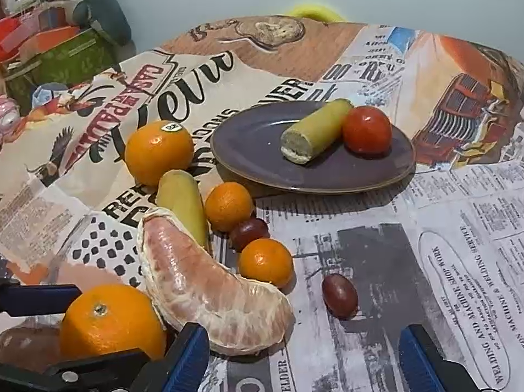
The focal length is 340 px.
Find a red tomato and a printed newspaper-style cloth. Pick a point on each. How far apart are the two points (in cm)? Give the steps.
Red tomato: at (367, 130), depth: about 29.8 cm
Printed newspaper-style cloth: at (505, 235), depth: about 24.5 cm
Difference across the image: about 14.5 cm
Depth difference = 29.8 - 24.5 = 5.3 cm
Total distance = sqrt(difference across the image^2 + depth difference^2) = sqrt(14.5^2 + 5.3^2) = 15.4 cm
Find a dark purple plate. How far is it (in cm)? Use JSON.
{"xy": [340, 172], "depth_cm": 29.4}
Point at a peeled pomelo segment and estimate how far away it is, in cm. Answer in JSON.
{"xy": [213, 290], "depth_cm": 17.6}
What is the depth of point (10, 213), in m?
0.278
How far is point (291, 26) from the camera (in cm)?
55.0
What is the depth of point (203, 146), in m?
0.334
